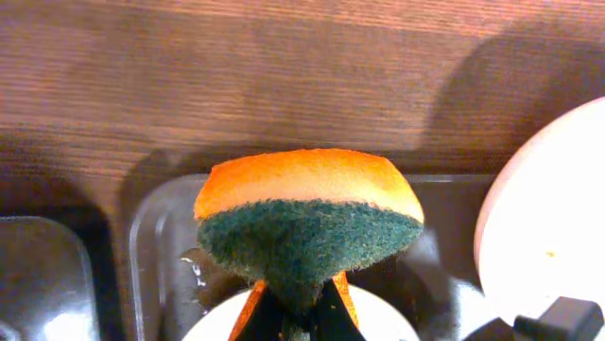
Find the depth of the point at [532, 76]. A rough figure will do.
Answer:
0.21 m.
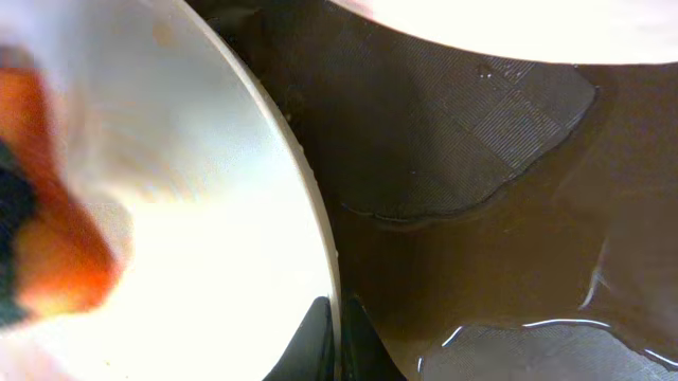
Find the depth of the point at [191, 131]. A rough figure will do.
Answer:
0.10 m.
